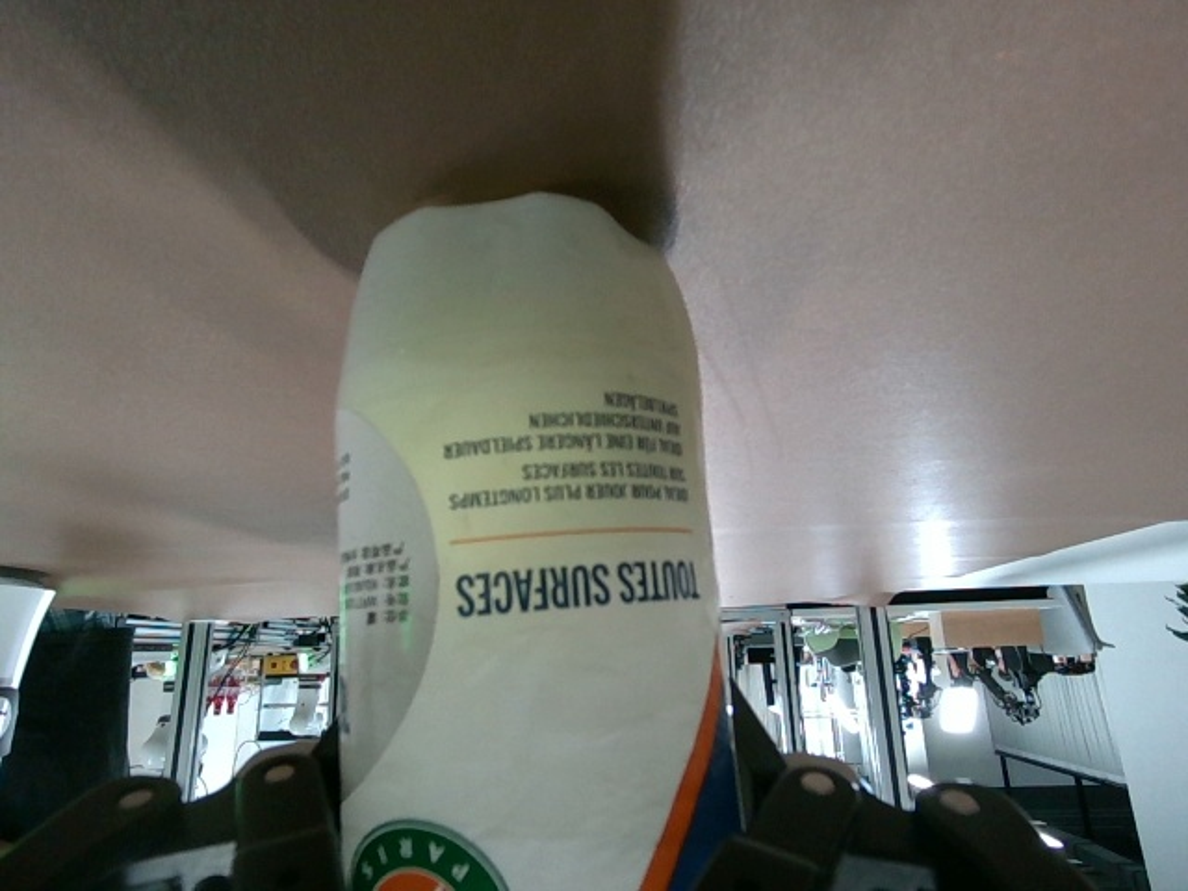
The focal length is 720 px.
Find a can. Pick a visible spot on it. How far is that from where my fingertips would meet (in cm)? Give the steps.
Where the fingertips would meet: pixel (554, 725), depth ≈ 16.4 cm
Can: pixel (529, 539), depth ≈ 10.8 cm
Forward = object depth − fingertip depth = 10.8 − 16.4 = -5.6 cm
Right of the fingertips ≈ 0.0 cm
Down from the fingertips ≈ -4.9 cm
Distance = √(forward² + right² + down²) = √((-5.6)² + 0.0² + (-4.9)²) = 7.4 cm
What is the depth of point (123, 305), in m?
0.175
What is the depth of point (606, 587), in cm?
10.9
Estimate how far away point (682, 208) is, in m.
0.144
